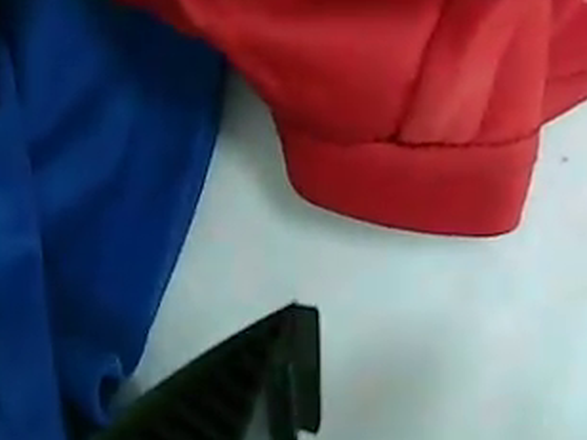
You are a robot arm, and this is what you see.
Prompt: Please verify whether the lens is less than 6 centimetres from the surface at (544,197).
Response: nope

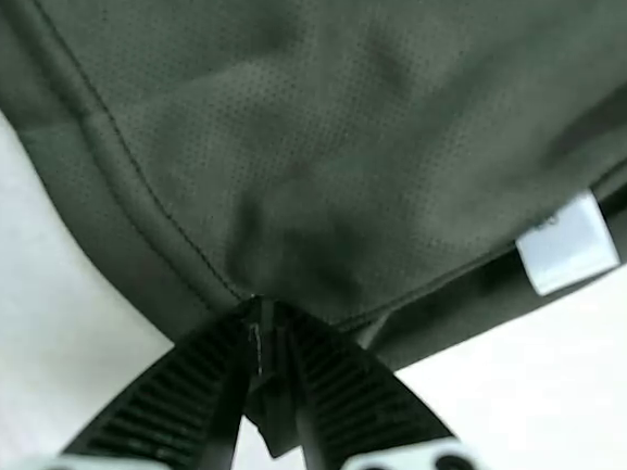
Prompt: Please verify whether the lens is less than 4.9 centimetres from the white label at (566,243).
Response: nope

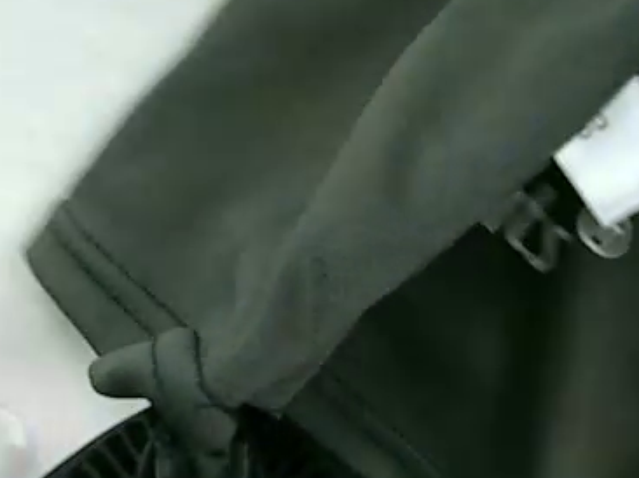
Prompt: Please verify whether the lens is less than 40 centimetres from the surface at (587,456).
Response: yep

